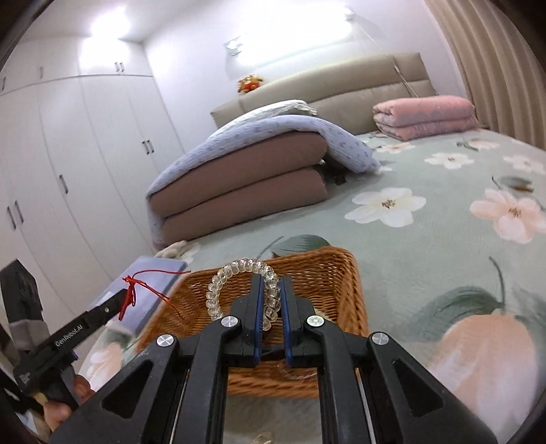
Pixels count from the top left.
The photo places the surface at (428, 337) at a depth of 15 centimetres.
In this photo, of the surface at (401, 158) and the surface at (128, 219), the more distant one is the surface at (128, 219).
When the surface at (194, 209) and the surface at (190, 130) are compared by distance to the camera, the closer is the surface at (194, 209).
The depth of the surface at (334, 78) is 122 centimetres.
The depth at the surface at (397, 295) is 22 centimetres.
